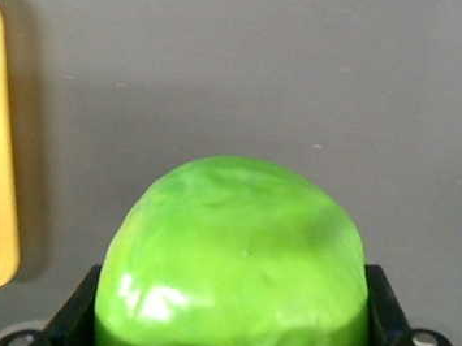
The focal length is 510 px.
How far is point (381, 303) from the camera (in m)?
0.128
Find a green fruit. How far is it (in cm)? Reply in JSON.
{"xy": [232, 299], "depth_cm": 11.2}
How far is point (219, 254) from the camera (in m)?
0.117
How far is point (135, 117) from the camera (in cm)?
41.2
